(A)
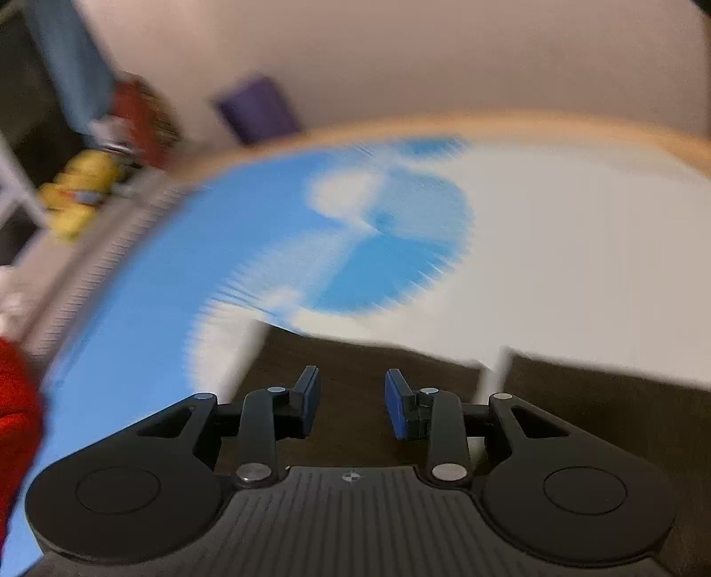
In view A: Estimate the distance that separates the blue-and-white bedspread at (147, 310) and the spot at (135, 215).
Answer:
~67.0 centimeters
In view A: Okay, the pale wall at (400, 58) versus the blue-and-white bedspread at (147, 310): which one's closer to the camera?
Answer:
the blue-and-white bedspread
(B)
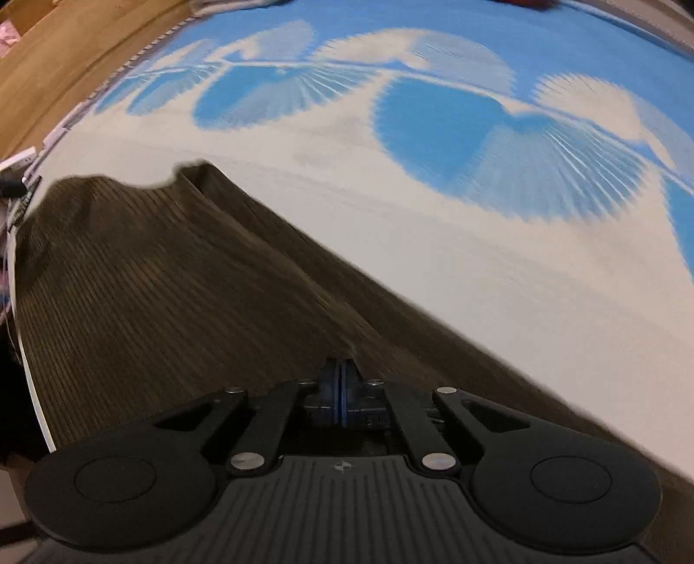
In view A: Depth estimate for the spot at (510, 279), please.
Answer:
~27.2 centimeters
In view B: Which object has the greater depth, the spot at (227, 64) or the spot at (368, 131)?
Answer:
the spot at (227, 64)
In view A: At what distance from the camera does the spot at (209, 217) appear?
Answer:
~66.7 centimeters
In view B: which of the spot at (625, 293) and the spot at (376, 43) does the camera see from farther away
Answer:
the spot at (376, 43)
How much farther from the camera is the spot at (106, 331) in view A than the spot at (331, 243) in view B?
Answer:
34.1 centimeters
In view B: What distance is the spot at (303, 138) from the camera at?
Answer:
~27.4 centimeters
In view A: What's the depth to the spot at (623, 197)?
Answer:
~25.9 centimeters
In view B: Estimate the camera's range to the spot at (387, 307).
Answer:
~17.0 centimeters
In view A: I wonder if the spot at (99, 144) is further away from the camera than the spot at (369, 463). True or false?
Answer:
true
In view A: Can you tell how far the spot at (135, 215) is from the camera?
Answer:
~96.6 centimeters
